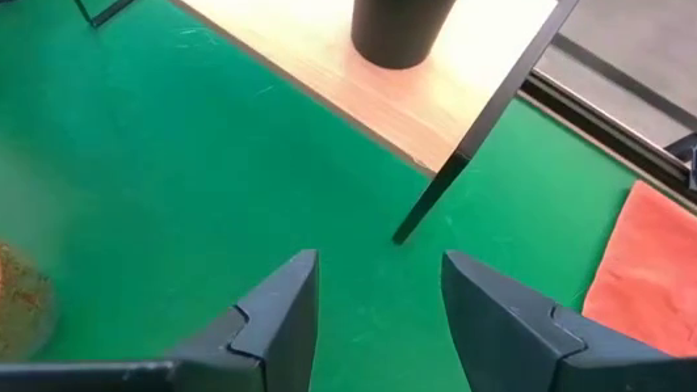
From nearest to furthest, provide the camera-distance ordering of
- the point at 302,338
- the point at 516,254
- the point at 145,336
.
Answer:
the point at 302,338 → the point at 145,336 → the point at 516,254

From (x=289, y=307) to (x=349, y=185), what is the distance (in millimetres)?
362

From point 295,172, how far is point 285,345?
1.223ft

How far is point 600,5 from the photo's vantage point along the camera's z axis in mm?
1916

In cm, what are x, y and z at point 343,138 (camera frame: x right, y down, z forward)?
(-0.6, -6.1, 45.2)

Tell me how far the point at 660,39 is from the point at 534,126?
1924 millimetres

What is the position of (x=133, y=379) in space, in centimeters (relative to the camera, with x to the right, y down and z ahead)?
(-1.7, 1.4, 3.3)

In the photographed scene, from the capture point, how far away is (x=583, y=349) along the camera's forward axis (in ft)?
0.200

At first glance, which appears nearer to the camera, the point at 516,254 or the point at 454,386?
the point at 454,386

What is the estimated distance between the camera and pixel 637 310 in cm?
39.9

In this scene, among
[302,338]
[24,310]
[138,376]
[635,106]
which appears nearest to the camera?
[138,376]

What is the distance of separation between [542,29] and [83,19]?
0.484 m

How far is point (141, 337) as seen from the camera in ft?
1.181

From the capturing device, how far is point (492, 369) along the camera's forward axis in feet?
0.264

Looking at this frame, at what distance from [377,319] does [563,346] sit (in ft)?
1.094

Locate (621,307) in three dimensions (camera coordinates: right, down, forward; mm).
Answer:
(259, 106, 399)

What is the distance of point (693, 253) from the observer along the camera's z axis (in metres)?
0.424

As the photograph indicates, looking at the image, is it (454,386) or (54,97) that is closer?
(454,386)

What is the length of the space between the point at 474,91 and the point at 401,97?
0.177ft

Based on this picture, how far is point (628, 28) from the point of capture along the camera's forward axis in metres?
1.881

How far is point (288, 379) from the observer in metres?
0.067

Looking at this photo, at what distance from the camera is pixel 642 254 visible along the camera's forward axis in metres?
0.421

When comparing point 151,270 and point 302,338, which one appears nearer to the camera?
point 302,338
